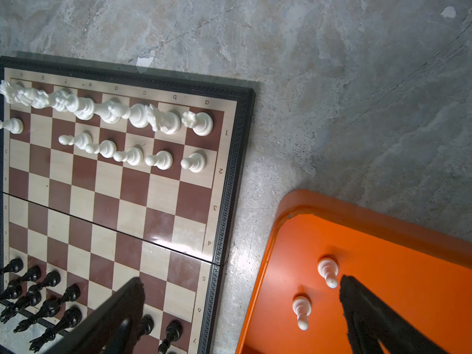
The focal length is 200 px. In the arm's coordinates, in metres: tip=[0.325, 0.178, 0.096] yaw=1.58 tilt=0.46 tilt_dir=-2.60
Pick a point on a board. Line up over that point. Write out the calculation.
Board: pixel (100, 219)
Going straight down, the gripper lands at: (263, 226)
Gap right in the image ≈ -0.167 m
Gap up in the image ≈ 0.000 m
Image right, in the arm's axes = (cos(yaw), sin(yaw)) = (cos(1.58), sin(1.58)) = (-0.009, 1.000)
Image up, in the arm's axes = (-sin(yaw), cos(yaw)) = (-1.000, -0.009)
Move = gap right × image right + gap up × image up = -0.167 × (-0.009, 1.000) + 0.000 × (-1.000, -0.009) = (0.002, -0.167) m
Target = tip + move = (0.325, 0.178) + (0.002, -0.167) = (0.327, 0.011) m
Distance to move = √(0.002² + (-0.167)²) = 0.167 m
Lined up before moving (within 0.02 m)? 0.167 ≥ 0.02, so no
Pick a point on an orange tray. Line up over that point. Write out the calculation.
Orange tray: pixel (446, 282)
Going straight down, the gripper lands at: (263, 226)
Gap right in the image ≈ 0.137 m
Gap up in the image ≈ -0.029 m
Image right, in the arm's axes = (cos(yaw), sin(yaw)) = (cos(1.58), sin(1.58)) = (-0.009, 1.000)
Image up, in the arm's axes = (-sin(yaw), cos(yaw)) = (-1.000, -0.009)
Move = gap right × image right + gap up × image up = 0.137 × (-0.009, 1.000) + (-0.029) × (-1.000, -0.009) = (0.028, 0.137) m
Target = tip + move = (0.325, 0.178) + (0.028, 0.137) = (0.353, 0.315) m
Distance to move = √(0.028² + 0.137²) = 0.140 m
Lined up before moving (within 0.02 m)? 0.140 ≥ 0.02, so no
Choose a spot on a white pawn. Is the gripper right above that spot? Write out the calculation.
White pawn: pixel (160, 160)
Going straight down, the gripper lands at: (263, 226)
Gap right in the image ≈ -0.083 m
Gap up in the image ≈ 0.057 m
Image right, in the arm's axes = (cos(yaw), sin(yaw)) = (cos(1.58), sin(1.58)) = (-0.009, 1.000)
Image up, in the arm's axes = (-sin(yaw), cos(yaw)) = (-1.000, -0.009)
Move = gap right × image right + gap up × image up = -0.083 × (-0.009, 1.000) + 0.057 × (-1.000, -0.009) = (-0.056, -0.084) m
Target = tip + move = (0.325, 0.178) + (-0.056, -0.084) = (0.269, 0.094) m
Distance to move = √((-0.056)² + (-0.084)²) = 0.101 m
Lined up (within 0.02 m)? 0.101 ≥ 0.02, so no
